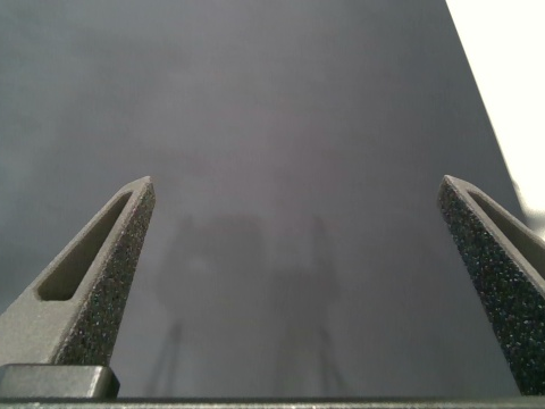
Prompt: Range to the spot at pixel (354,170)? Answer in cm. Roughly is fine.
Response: 32

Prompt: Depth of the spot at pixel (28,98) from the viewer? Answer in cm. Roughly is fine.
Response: 30

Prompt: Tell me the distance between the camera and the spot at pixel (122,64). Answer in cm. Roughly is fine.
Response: 33

